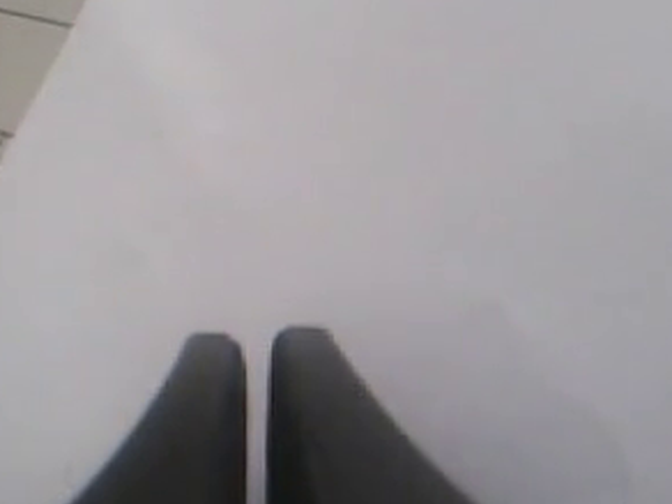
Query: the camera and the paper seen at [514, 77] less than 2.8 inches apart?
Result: No
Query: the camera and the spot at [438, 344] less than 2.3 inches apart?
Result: No
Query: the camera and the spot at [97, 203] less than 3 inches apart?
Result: No
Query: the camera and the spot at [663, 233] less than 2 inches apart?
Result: No
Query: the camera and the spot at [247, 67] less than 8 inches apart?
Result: Yes
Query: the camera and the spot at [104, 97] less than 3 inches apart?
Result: No
